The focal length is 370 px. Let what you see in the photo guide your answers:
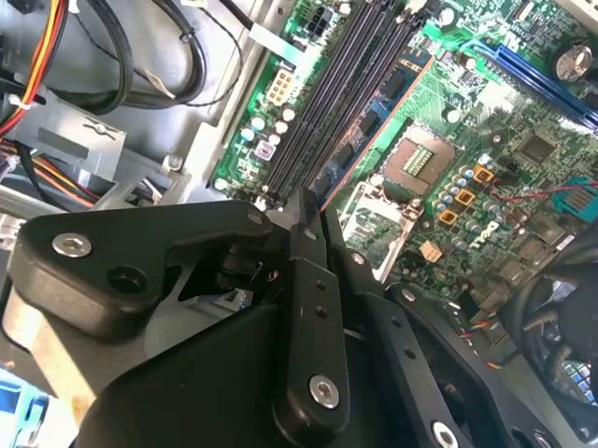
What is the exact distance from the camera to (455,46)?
8.51 inches

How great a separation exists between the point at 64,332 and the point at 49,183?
0.720 feet

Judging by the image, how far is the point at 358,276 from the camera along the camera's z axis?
0.363ft

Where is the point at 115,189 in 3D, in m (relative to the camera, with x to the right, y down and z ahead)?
(-0.102, -0.019, 0.205)

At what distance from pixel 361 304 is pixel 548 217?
0.793 feet

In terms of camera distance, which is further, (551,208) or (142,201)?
(551,208)

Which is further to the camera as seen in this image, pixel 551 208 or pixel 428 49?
pixel 551 208

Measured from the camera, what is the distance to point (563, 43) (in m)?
0.216

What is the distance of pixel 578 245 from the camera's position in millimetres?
222

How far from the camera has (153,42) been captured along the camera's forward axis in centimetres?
22.6

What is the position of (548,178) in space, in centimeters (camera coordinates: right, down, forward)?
(17.6, -3.2, 25.8)

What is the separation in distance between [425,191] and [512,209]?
7.1 cm

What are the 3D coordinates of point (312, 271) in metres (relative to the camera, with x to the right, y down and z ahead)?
(0.004, 0.012, 0.096)

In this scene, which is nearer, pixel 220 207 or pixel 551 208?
pixel 220 207

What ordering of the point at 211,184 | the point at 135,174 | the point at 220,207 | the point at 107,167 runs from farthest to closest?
the point at 211,184
the point at 135,174
the point at 107,167
the point at 220,207

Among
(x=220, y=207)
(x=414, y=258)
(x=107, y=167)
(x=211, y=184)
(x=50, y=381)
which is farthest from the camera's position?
(x=414, y=258)

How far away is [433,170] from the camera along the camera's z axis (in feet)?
0.825

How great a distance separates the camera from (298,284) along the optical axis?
87 millimetres

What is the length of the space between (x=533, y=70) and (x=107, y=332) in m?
0.254

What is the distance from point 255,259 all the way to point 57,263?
0.053 m

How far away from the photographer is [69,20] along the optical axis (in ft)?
0.706

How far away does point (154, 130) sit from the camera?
0.823ft

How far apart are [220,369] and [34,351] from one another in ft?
0.115
